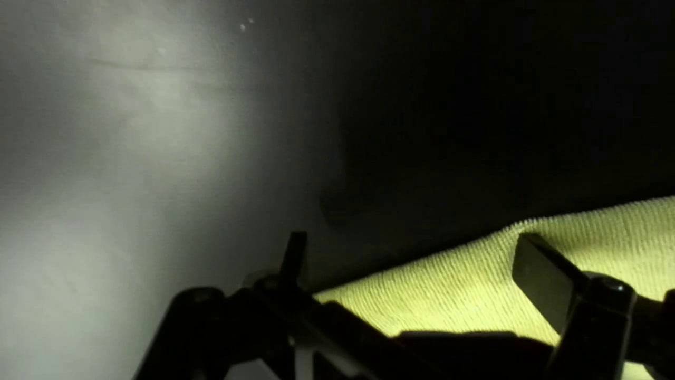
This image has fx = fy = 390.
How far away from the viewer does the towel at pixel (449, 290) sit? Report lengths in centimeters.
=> 17.0 cm
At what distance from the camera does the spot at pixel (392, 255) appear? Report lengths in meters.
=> 0.183 m
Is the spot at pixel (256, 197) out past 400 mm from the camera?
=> no
